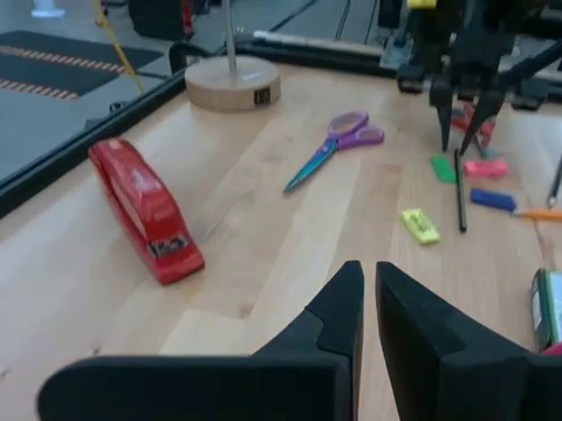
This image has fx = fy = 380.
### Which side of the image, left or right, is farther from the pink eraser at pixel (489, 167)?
Left

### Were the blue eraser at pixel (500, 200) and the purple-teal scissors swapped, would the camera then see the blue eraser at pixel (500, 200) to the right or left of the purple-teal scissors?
Left

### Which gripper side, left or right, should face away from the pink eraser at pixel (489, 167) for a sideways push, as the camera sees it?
Left

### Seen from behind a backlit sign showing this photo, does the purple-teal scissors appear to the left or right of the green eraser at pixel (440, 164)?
Right

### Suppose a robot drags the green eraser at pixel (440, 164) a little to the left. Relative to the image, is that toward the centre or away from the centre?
Toward the centre

